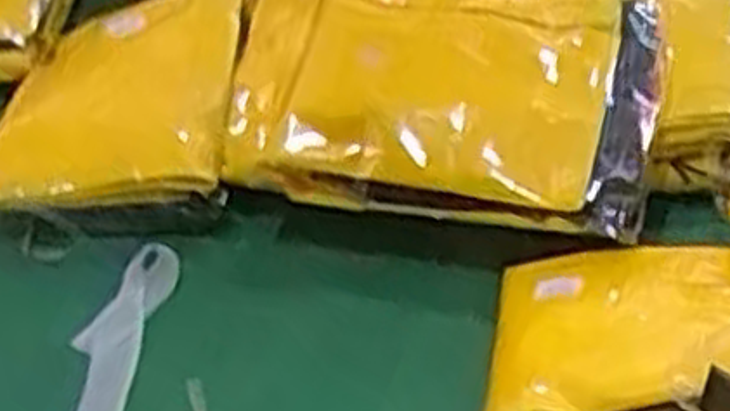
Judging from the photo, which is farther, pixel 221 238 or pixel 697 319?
pixel 221 238

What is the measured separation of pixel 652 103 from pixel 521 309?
0.228 meters

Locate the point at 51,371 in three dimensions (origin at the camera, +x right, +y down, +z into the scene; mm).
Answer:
(-276, 147, 1138)

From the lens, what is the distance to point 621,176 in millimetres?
1080

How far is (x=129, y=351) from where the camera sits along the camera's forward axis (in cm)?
112.8

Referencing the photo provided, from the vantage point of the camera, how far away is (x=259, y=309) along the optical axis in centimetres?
116.5

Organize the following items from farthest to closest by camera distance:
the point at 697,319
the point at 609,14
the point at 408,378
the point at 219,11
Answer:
the point at 219,11
the point at 609,14
the point at 408,378
the point at 697,319

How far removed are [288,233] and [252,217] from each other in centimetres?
4.1

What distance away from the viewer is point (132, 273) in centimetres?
118.1

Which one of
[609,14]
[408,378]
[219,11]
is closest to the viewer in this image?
[408,378]

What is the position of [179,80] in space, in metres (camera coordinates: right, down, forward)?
(-0.186, -0.125, 1.301)

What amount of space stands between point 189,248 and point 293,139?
0.150 meters

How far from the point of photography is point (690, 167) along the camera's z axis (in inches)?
45.04

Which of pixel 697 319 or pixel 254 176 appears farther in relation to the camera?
pixel 254 176

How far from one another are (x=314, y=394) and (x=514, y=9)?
422 millimetres

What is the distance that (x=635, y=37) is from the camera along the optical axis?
113.5 cm

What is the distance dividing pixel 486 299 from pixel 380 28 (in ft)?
0.876

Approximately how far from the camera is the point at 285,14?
1.316m

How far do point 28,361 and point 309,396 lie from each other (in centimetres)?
26.3

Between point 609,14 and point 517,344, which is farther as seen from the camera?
point 609,14

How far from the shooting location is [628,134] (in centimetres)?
110.4

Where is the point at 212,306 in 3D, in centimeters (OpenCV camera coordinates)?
(-13.9, 9.2, 117.1)

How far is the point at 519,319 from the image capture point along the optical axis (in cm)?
103.1
